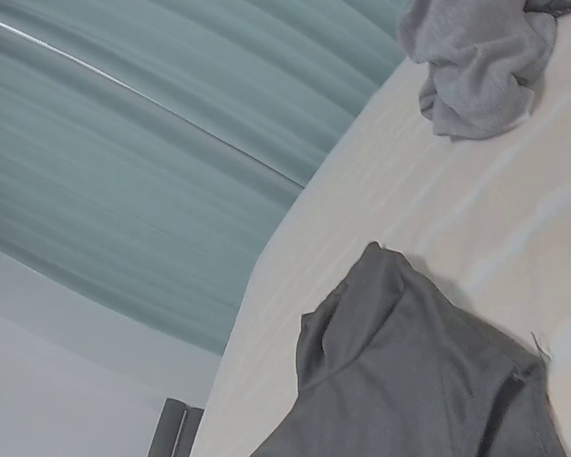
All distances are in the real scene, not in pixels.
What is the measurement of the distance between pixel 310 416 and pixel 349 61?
1.43m

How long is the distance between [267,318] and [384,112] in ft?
1.71

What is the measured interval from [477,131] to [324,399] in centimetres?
26.5

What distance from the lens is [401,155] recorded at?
1.456ft

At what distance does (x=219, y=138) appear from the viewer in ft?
5.57

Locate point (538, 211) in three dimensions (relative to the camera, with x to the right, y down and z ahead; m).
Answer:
(0.140, -0.017, 0.157)

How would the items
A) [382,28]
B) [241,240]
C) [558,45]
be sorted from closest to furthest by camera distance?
[558,45]
[382,28]
[241,240]

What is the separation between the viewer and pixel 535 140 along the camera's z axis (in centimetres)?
19.5

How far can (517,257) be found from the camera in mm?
154

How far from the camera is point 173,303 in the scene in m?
2.42

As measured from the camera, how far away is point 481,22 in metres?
0.24

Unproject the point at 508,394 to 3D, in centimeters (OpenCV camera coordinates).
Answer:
(9.0, 6.7, 10.5)

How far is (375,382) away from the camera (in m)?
0.21

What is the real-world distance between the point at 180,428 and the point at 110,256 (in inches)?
48.06

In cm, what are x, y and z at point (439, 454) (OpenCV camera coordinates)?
(6.8, 10.6, 12.2)

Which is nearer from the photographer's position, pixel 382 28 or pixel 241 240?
pixel 382 28

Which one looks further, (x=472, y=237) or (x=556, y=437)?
(x=472, y=237)

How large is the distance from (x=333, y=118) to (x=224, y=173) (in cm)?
61.0

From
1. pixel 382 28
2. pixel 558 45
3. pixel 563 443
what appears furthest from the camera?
pixel 382 28

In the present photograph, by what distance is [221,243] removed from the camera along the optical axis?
204.3 cm

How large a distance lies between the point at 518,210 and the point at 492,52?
0.14m

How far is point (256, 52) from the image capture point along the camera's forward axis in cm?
145.6

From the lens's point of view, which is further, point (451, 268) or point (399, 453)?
point (451, 268)
